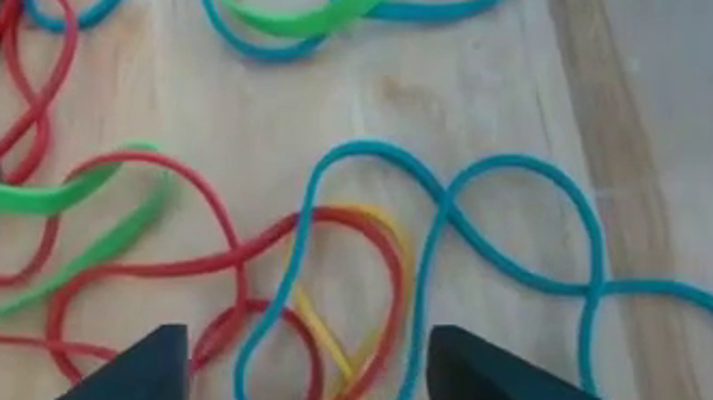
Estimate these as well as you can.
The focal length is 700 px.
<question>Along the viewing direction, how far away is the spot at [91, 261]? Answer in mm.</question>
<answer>146 mm</answer>
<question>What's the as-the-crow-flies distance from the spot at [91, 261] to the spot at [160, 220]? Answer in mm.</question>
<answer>18 mm</answer>
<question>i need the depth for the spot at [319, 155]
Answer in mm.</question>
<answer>150 mm</answer>
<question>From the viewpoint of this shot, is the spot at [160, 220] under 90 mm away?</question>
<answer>no</answer>
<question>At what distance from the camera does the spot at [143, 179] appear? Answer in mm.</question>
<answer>152 mm</answer>
